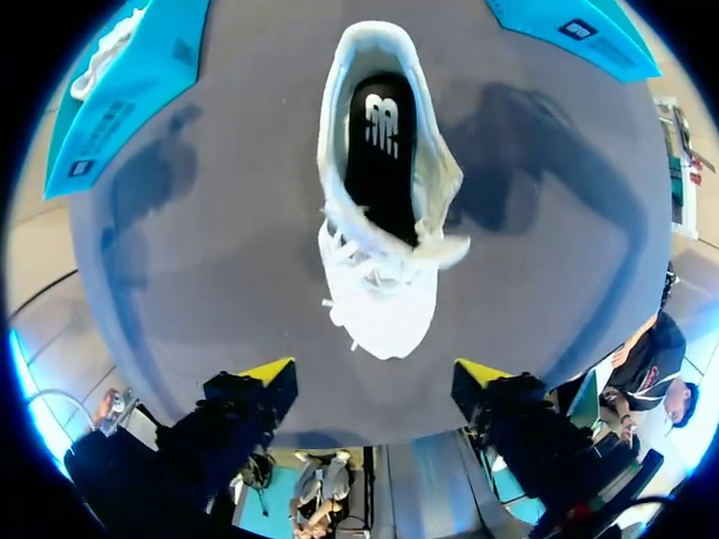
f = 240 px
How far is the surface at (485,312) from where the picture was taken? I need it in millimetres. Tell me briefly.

Roughly 274 mm.

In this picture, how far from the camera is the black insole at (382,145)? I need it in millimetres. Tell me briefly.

174 mm, roughly.

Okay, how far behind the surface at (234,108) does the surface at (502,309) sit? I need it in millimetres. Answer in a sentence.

It's 95 mm deeper.

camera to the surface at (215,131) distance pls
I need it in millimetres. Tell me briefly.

187 mm.

